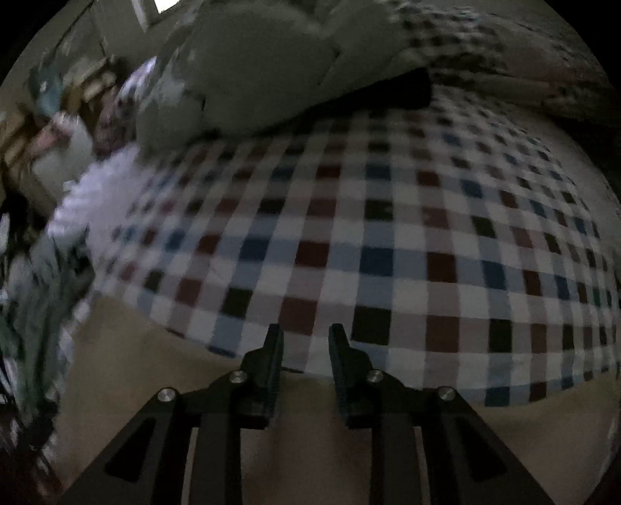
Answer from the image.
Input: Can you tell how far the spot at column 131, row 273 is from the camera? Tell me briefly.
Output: Estimated at 21.8 cm.
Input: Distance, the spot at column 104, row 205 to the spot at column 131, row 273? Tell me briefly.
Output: Around 27.1 cm, point to point.
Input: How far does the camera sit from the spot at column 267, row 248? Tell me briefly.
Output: It's 19.8 cm away.
